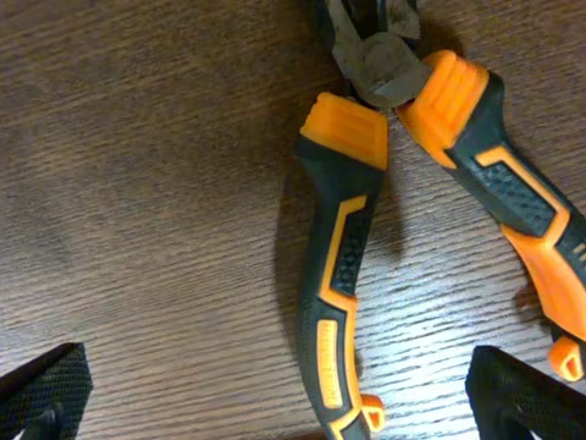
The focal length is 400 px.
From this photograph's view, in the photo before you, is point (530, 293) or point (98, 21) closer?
point (98, 21)

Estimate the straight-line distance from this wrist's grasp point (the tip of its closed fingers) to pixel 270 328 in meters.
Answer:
0.031

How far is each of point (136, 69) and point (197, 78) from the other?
0.052 feet

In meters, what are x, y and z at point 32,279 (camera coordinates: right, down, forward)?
(-0.080, 0.018, 0.117)

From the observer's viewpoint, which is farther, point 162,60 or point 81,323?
point 81,323

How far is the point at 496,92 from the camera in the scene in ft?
0.288

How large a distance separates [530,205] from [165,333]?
0.108m

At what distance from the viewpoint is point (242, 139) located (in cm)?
10.6

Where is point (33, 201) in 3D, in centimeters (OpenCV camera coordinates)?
(-7.4, -0.5, 10.9)

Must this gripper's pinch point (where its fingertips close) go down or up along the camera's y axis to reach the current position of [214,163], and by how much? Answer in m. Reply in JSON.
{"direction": "up", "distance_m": 0.050}

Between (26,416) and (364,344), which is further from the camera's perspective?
(364,344)

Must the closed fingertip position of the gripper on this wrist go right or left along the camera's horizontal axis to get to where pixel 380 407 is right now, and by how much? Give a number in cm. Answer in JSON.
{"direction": "right", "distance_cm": 3.1}

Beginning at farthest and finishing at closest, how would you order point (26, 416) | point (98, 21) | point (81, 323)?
point (81, 323) → point (98, 21) → point (26, 416)

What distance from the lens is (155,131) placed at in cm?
10.4

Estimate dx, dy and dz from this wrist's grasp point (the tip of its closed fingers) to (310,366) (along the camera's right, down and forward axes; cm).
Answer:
(1.0, 0.5, 1.2)

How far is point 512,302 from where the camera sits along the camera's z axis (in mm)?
127

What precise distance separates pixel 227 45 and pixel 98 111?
38 millimetres

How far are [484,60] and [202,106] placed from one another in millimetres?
74

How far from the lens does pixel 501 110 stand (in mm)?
89

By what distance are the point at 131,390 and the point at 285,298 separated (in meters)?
0.063

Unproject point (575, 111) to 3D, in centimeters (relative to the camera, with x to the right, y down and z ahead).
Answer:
(7.6, -2.9, 10.9)

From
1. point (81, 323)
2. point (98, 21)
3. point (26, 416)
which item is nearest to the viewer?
point (26, 416)

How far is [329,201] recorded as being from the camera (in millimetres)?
94

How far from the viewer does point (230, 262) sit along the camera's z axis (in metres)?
0.118

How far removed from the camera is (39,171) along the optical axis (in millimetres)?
106

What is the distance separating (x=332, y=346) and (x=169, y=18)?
9.3 cm

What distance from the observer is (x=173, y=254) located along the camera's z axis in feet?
0.381
